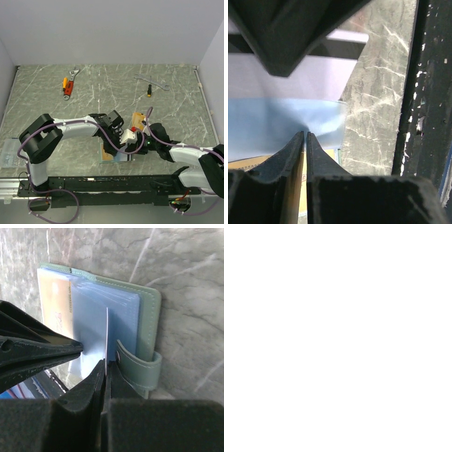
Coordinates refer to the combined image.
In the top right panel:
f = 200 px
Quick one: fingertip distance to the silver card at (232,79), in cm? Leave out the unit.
6.3
